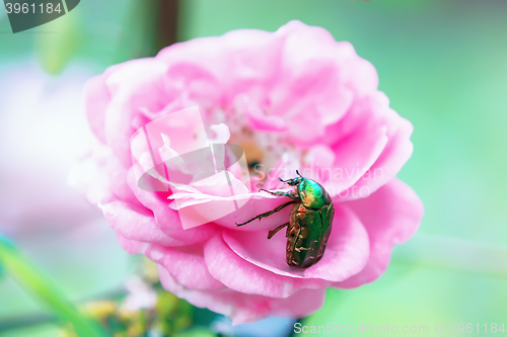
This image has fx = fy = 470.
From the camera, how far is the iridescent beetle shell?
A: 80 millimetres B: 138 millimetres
A
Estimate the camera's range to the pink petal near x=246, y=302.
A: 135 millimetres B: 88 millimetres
B
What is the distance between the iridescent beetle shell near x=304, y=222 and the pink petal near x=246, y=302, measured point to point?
21 millimetres.
